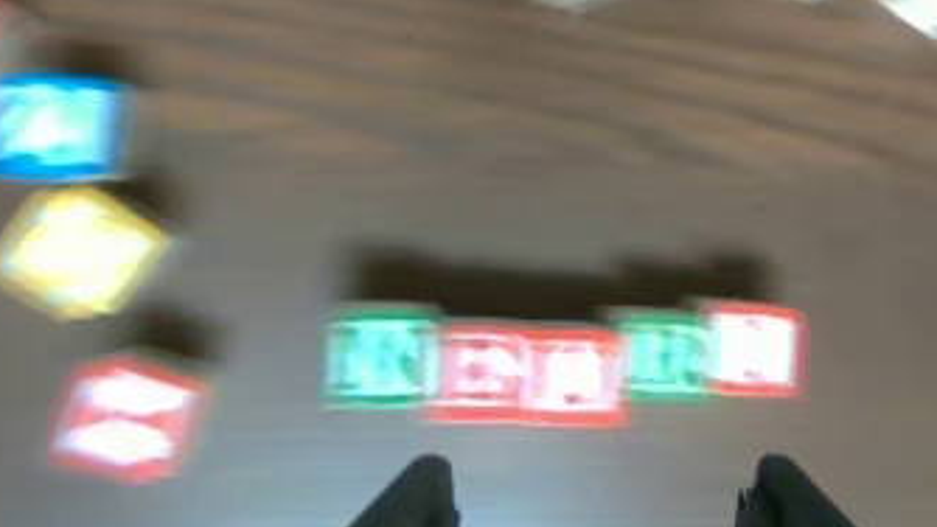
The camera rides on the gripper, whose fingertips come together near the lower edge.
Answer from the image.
TCP lateral offset to the red-framed cube at <758, 329>	Right by 2.2 inches.
jaw tips to the red-framed cube at <758, 329> forward along the gripper's pointing direction	7.2 inches.
